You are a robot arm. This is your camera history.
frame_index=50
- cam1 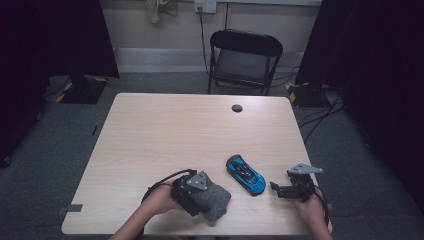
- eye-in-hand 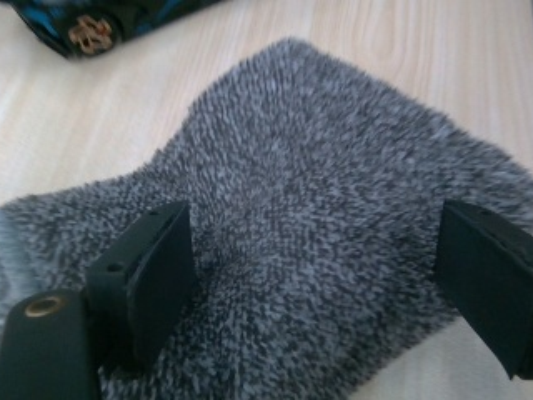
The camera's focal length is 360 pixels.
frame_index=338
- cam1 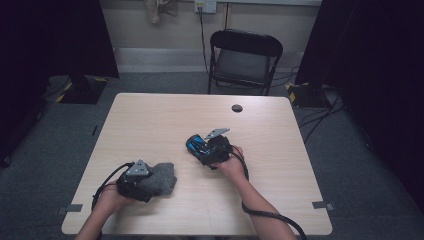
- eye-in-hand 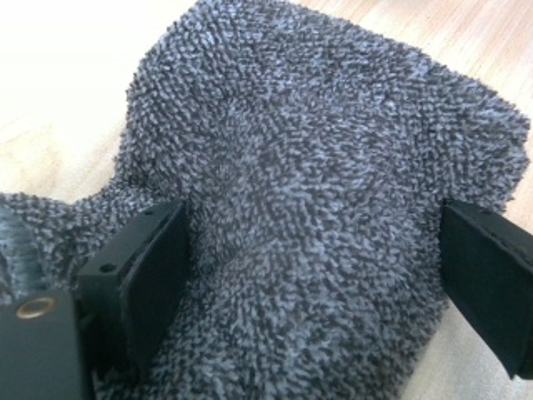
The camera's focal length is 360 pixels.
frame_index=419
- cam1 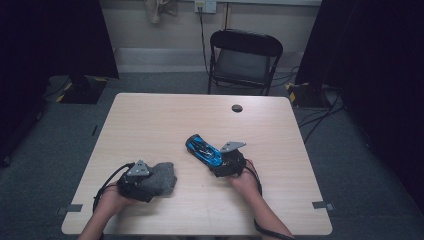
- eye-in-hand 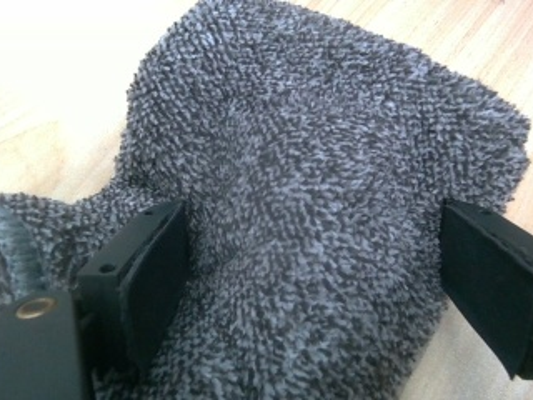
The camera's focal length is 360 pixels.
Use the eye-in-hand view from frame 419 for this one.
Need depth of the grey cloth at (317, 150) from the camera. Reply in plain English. The camera is 0.080m from the grey cloth at (317, 150).
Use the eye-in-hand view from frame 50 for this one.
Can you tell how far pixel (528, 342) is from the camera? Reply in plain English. It's 0.066m away.
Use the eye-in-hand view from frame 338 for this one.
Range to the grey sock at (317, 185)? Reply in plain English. 0.081m, roughly.
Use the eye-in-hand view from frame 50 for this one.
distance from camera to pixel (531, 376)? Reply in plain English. Roughly 0.068m.
